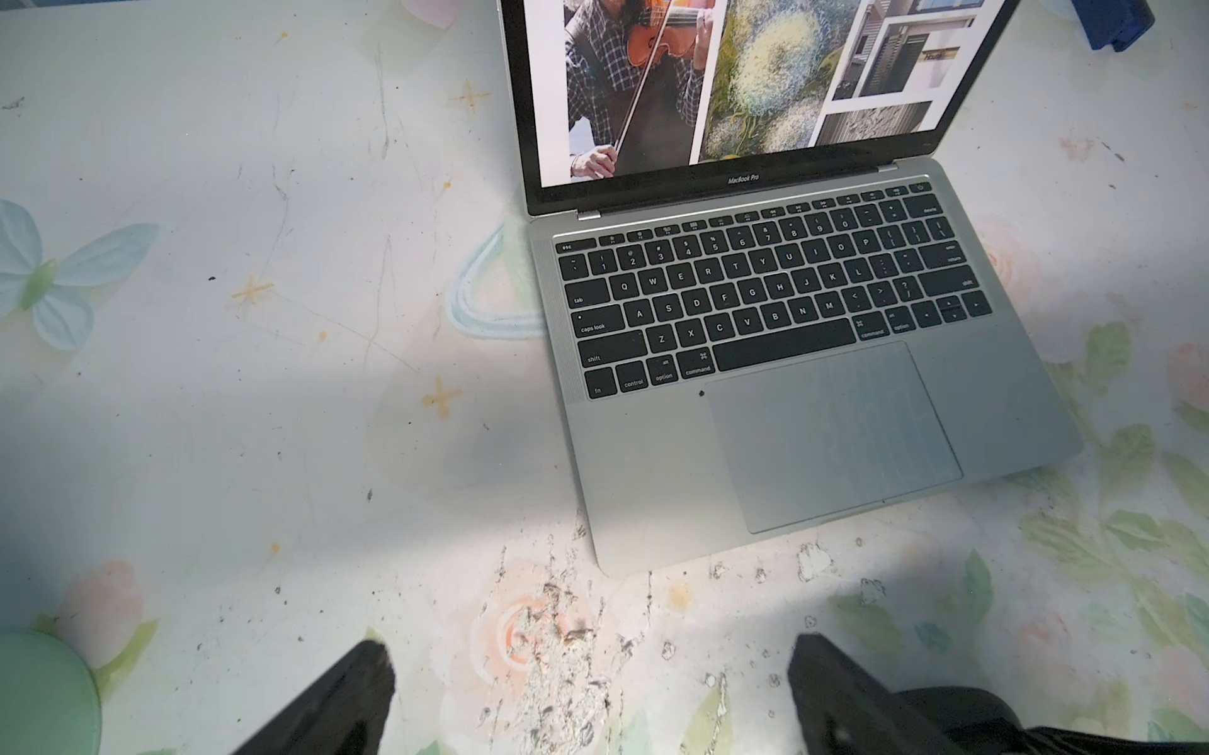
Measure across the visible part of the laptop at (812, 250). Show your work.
True size ≈ 31.2 cm
Edges: (540, 291), (972, 227)
Size in pixels = √((972 − 540)² + (291 − 227)²) = 437 px
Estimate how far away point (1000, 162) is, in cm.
32.7
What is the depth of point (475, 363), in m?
0.258
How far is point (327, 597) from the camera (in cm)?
22.0
